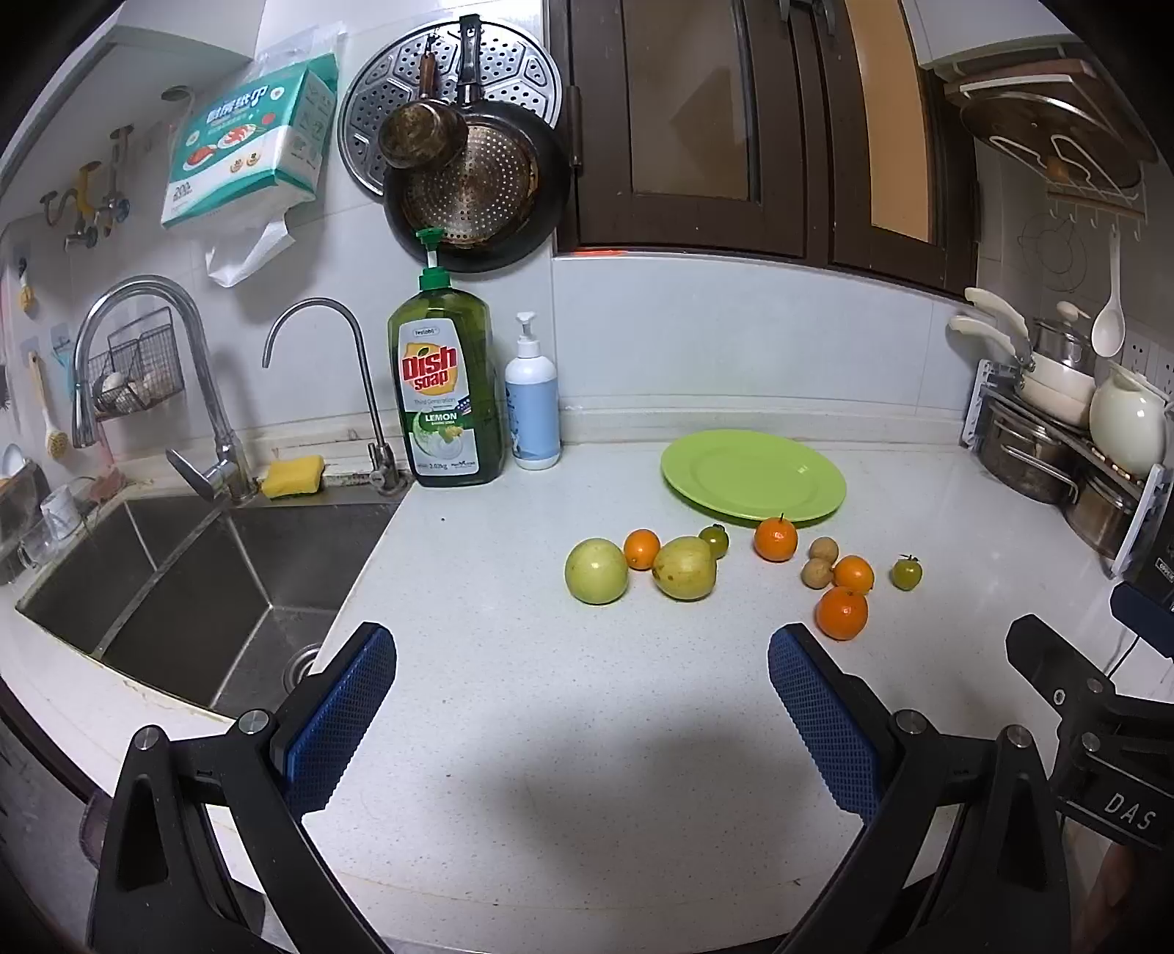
the large green fruit at pixel 682,568 observed depth ... 326 mm
the green dish soap bottle at pixel 438,336 vs the yellow sponge at pixel 299,475 farther ... the yellow sponge
the big green fruit at pixel 596,568 est. width ... 48 mm
required jaw opening for the large green fruit at pixel 682,568 ... 48 mm
